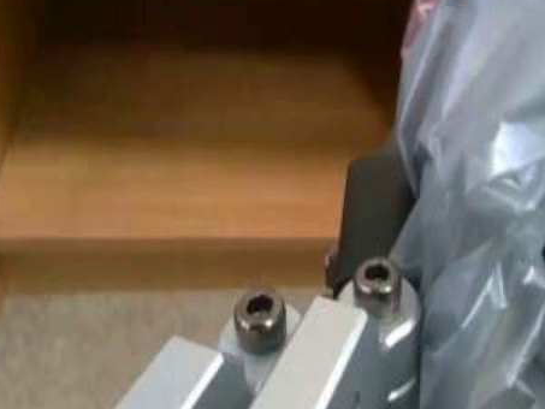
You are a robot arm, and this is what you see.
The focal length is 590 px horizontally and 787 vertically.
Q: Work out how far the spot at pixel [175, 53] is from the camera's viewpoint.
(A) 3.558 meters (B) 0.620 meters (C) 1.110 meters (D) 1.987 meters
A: (B) 0.620 meters
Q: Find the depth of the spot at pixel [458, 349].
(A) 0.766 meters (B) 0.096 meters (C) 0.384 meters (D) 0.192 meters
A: (B) 0.096 meters
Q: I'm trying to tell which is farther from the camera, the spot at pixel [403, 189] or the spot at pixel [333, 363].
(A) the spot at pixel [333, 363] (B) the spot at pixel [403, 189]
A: (B) the spot at pixel [403, 189]
